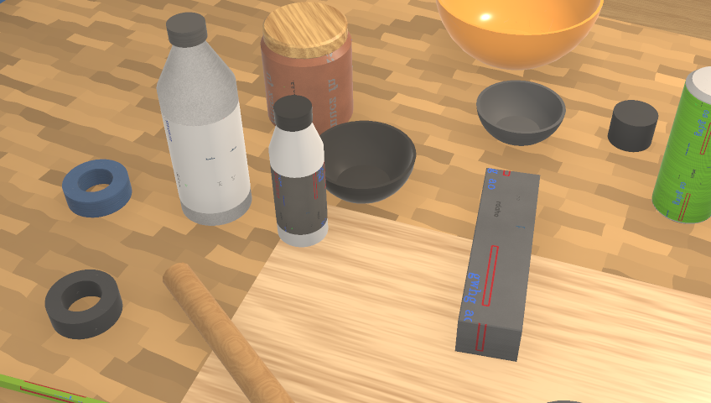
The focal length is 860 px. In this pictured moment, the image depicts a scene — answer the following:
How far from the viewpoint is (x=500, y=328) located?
63.0 centimetres

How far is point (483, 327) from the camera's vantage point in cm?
63.3

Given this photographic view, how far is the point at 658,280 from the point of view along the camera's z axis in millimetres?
710

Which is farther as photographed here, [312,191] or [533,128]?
[533,128]

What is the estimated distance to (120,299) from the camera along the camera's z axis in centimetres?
69.3

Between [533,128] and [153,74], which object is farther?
[153,74]

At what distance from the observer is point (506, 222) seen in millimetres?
708

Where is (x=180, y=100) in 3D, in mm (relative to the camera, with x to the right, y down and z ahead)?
(-137, -79, 677)

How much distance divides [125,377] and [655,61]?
0.643m

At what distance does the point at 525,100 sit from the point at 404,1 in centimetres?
25.1

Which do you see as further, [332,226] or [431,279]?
[332,226]

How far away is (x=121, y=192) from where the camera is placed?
776mm

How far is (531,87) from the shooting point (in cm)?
86.0

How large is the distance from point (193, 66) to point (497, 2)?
17.76 inches

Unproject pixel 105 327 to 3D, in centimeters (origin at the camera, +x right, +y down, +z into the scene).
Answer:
(-19.6, 9.9, 67.9)

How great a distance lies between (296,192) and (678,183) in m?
0.321

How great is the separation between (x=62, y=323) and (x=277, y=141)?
0.216m

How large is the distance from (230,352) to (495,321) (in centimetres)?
19.5

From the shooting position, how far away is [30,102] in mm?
905

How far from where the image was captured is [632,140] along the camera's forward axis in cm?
81.9

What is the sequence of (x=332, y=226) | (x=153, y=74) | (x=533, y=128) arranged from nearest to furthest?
(x=332, y=226) < (x=533, y=128) < (x=153, y=74)

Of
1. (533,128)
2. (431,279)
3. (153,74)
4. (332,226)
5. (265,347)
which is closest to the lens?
(265,347)

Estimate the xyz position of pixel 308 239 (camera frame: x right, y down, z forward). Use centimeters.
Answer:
(-4.0, 3.3, 73.9)
